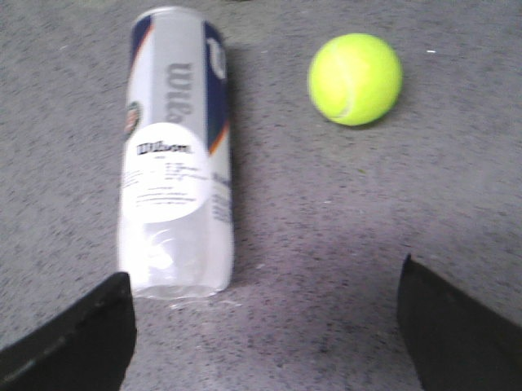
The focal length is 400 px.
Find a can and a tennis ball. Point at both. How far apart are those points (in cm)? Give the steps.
Can: at (174, 224), depth: about 24.1 cm
Tennis ball: at (356, 71), depth: about 28.1 cm
Offset across the image: about 15.7 cm
Depth offset = 28.1 - 24.1 = 4.0 cm
Total distance = sqrt(offset across the image^2 + depth offset^2) = sqrt(15.7^2 + 4.0^2) = 16.2 cm
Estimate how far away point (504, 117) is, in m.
0.317
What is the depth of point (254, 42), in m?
0.379
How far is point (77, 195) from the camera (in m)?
0.338
